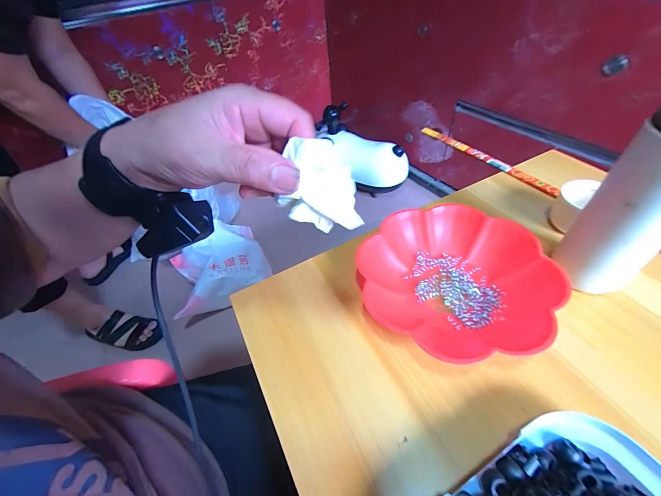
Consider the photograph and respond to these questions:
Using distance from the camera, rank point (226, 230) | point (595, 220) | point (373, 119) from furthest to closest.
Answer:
point (373, 119), point (226, 230), point (595, 220)

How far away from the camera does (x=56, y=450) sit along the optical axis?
17.2 cm

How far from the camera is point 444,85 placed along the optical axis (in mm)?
1353

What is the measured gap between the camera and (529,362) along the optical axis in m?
0.295

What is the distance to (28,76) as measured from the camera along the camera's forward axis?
572 millimetres

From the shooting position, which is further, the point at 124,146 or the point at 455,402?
the point at 455,402

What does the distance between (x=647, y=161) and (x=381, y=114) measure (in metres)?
1.571

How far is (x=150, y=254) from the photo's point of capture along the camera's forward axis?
262mm

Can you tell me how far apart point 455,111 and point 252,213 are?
2.862 feet

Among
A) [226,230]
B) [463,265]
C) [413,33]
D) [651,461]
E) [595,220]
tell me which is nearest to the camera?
[651,461]

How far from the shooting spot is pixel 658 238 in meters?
0.274

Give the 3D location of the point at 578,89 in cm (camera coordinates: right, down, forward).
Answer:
(65.0, -41.4, 79.1)

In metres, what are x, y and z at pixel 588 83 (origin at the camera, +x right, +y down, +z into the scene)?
(0.646, -0.412, 0.756)

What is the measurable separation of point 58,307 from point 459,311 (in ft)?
3.503

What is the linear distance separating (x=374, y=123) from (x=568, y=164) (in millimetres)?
1328

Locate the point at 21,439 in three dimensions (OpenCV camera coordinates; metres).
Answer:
(-0.165, 0.102, 0.161)

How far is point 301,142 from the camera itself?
180 mm

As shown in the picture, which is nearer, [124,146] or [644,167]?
[124,146]

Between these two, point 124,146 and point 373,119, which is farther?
point 373,119

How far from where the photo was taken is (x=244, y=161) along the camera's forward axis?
0.572ft

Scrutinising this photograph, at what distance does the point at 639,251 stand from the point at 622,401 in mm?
138

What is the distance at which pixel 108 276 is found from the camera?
115.0 cm

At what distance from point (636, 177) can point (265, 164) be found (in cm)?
30.3
